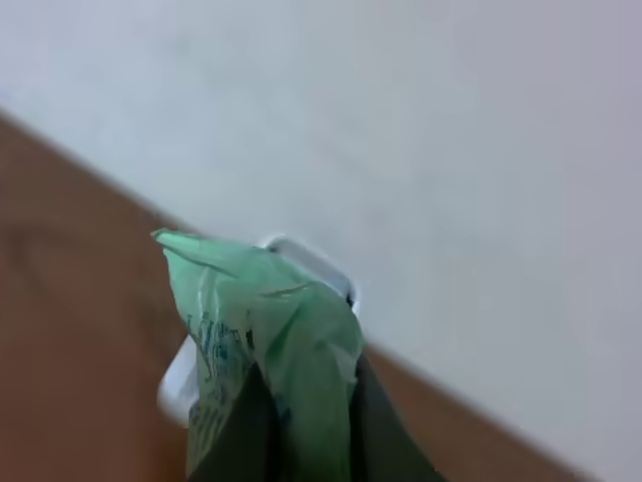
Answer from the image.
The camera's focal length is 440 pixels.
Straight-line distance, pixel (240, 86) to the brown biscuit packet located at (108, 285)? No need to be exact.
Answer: No brown biscuit packet in view, so I can't say.
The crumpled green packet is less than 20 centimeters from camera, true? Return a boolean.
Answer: true
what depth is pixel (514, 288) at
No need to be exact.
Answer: In this image, the depth of pixel (514, 288) is roughly 33 centimeters.
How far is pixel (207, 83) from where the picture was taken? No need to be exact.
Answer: From where the picture was taken, pixel (207, 83) is about 31 centimeters away.
